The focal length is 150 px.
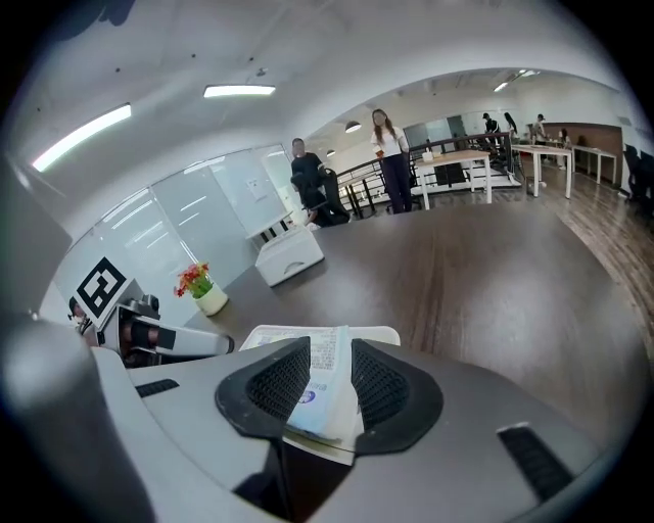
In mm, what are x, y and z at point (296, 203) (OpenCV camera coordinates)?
(-753, -1484, 3619)

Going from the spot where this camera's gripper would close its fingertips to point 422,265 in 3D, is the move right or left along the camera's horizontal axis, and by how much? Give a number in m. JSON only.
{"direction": "right", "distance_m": 0.193}

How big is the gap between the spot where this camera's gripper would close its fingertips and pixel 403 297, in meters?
0.183

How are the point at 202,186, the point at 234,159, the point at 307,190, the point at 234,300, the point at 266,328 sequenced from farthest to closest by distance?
1. the point at 234,159
2. the point at 202,186
3. the point at 307,190
4. the point at 234,300
5. the point at 266,328

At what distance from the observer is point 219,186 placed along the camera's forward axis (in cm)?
230.6

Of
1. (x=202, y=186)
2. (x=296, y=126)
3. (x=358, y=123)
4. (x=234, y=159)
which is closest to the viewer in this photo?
(x=202, y=186)

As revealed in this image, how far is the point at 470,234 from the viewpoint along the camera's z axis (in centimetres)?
27.5

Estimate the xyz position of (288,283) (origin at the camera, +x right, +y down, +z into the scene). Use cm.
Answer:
(-11.2, 5.6, 43.6)

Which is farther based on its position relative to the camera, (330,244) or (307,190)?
(307,190)

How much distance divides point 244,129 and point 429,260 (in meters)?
4.099

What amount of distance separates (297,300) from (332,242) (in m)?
0.283

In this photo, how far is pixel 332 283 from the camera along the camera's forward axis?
35.2 cm

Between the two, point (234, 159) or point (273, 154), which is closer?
point (234, 159)

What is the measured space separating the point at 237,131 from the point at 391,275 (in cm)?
398.6

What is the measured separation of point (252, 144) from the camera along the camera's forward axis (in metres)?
2.651

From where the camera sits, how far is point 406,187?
197.3cm

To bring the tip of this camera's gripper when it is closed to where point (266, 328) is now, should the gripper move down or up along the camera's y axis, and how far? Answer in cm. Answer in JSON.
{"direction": "down", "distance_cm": 4.5}

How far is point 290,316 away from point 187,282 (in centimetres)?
41.4

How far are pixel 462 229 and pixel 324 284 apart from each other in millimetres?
367

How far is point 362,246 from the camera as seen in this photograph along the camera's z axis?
0.441 metres

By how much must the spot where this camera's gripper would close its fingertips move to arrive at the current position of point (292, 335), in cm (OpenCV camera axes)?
(-3.8, 3.9, 8.0)

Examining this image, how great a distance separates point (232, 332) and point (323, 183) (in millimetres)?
1919

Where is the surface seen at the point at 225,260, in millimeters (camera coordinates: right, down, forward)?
(-1843, -55, 2497)

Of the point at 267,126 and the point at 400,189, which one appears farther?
the point at 267,126

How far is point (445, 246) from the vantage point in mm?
285

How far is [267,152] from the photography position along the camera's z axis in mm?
2932

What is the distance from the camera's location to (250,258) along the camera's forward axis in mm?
2866
